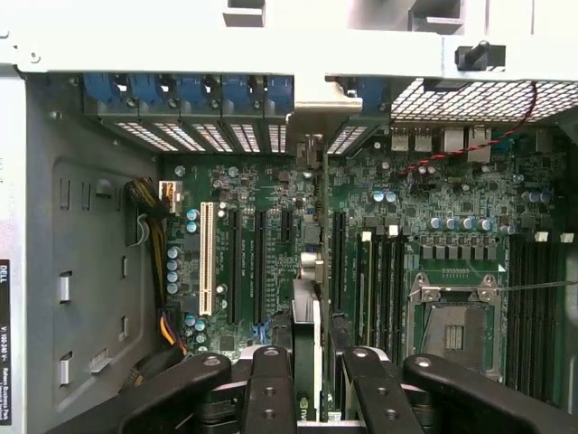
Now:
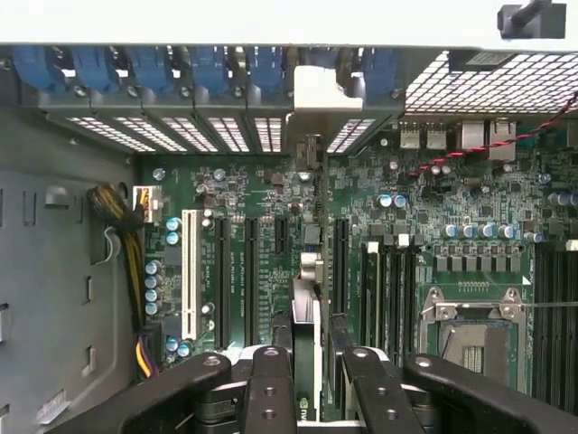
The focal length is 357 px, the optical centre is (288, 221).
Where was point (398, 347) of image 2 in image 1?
[388, 325]
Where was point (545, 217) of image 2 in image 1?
[518, 212]
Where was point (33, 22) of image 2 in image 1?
[113, 56]
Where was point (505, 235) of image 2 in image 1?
[483, 228]
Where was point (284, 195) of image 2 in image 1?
[289, 190]
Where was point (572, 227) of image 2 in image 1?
[542, 221]
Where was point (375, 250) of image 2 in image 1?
[368, 239]
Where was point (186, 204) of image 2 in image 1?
[204, 197]
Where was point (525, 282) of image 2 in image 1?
[500, 269]
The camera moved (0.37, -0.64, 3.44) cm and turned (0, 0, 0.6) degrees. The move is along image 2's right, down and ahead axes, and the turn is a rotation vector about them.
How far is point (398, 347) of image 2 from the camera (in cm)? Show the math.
In image 1: (388, 325)
Lens distortion: small
Without the rotation = (388, 325) rotated by (0, 0, -0.6) degrees = (389, 324)
Disparity in y = 324 - 347 = -23 px
Pixels from centre = 324 - 221 = 103 px
Depth = (focal length * move down - pixels from centre * move ahead) / disparity = (357 * (-0.64) - 103 * 3.44) / (-23) = (-228.48 - 354.32) / (-23) = -582.8 / (-23) = 25.3 cm
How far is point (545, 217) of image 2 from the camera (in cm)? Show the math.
In image 1: (518, 212)
Lens distortion: small
Without the rotation = (518, 212) rotated by (0, 0, -0.6) degrees = (518, 210)
Disparity in x = 518 - 545 = -27 px
Pixels from centre = 518 - 288 = 230 px
Depth = (focal length * move right - pixels from centre * move ahead) / disparity = (357 * 0.37 - 230 * 3.44) / (-27) = (132.09 - 791.2) / (-27) = -659.11 / (-27) = 24.4 cm
